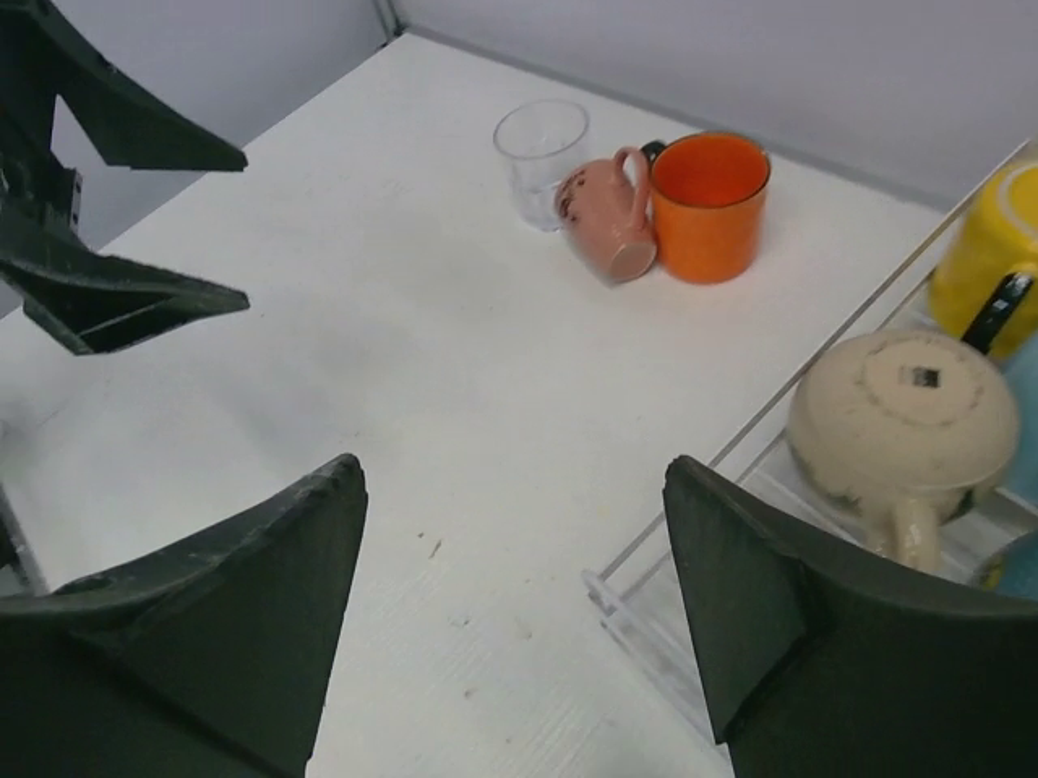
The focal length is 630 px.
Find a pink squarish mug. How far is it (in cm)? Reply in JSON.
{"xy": [600, 206], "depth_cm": 50.9}
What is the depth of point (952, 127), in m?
0.483
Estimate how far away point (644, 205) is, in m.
0.494
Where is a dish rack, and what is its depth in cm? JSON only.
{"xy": [636, 592], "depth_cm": 39.6}
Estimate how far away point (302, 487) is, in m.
0.120
